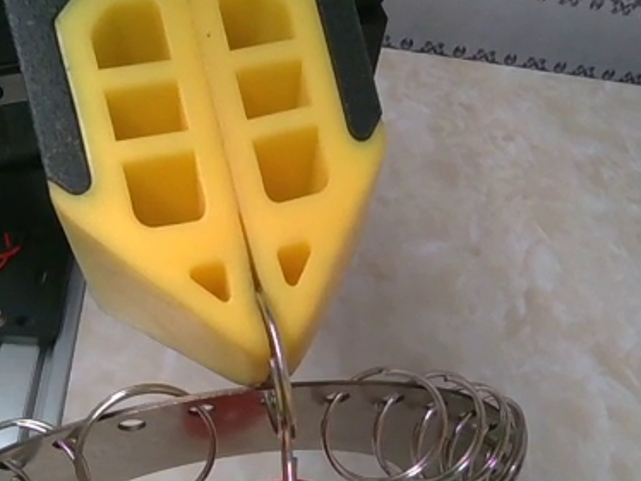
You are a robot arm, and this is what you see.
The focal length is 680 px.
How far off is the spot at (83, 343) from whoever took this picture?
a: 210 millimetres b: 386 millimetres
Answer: b
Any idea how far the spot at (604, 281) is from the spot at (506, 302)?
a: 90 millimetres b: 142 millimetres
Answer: a
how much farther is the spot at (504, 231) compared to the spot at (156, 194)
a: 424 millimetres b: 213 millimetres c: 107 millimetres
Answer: a
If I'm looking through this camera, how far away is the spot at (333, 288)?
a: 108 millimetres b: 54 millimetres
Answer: a
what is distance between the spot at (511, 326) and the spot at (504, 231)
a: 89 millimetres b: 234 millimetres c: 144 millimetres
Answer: a
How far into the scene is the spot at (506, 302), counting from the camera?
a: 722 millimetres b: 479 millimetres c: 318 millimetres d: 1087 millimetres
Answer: b
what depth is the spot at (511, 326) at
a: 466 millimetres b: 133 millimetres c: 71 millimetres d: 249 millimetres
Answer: a
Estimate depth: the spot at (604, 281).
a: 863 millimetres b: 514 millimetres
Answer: b
